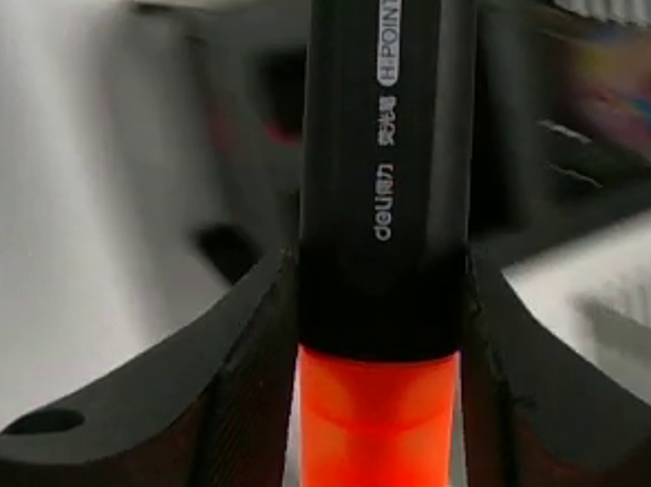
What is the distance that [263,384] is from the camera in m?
0.089

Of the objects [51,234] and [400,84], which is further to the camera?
[51,234]

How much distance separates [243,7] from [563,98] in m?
0.114

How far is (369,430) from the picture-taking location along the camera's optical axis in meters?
0.124

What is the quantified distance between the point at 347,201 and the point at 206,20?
157mm

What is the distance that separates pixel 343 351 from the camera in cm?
10.5

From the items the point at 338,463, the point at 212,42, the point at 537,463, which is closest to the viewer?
the point at 537,463

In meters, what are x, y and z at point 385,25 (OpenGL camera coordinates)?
(0.009, 0.031, -0.122)

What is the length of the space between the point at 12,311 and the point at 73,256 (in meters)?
0.032

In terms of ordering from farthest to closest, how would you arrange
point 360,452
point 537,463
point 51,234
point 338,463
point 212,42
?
point 51,234
point 212,42
point 360,452
point 338,463
point 537,463

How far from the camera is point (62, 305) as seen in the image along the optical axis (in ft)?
1.203

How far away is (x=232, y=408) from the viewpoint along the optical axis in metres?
0.082

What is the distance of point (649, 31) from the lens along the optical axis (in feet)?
0.930

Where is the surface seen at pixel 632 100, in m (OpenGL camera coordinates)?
(0.104, 0.048, -0.280)

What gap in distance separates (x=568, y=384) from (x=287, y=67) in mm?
182

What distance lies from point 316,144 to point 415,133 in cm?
1.5

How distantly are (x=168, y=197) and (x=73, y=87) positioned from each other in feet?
0.192

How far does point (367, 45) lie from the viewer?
123 mm

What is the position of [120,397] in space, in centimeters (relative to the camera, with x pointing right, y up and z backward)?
(-1.8, -1.3, -7.9)

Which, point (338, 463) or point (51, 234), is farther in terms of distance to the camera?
point (51, 234)

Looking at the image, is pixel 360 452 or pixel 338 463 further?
pixel 360 452

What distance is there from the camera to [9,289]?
1.175ft

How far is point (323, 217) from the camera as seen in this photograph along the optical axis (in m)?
0.128
